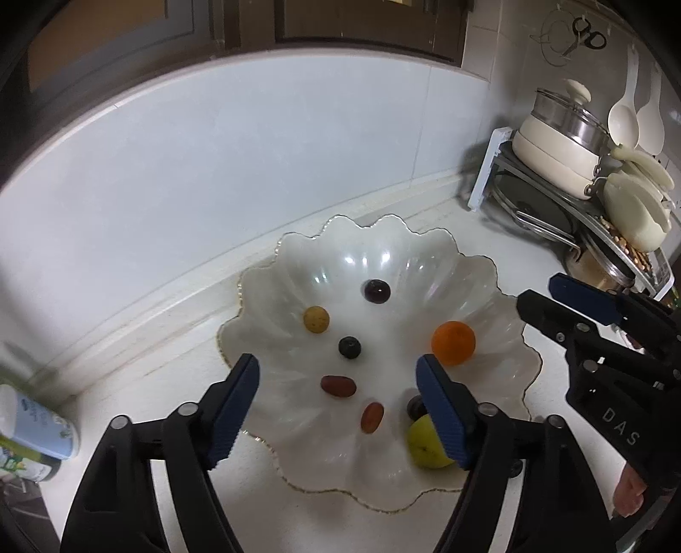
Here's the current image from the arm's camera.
### Is it pixel x=162, y=371 or pixel x=272, y=70 that's closer to the camera?
Pixel x=272, y=70.

### Please report the distance between the lens and pixel x=348, y=118.
23.3 cm.

### what is distance of pixel x=198, y=308 to the camera
26.6 cm.

### Depth reading at pixel x=276, y=501?
16.8 cm.

### please estimate depth for pixel x=217, y=243
24.6 cm.

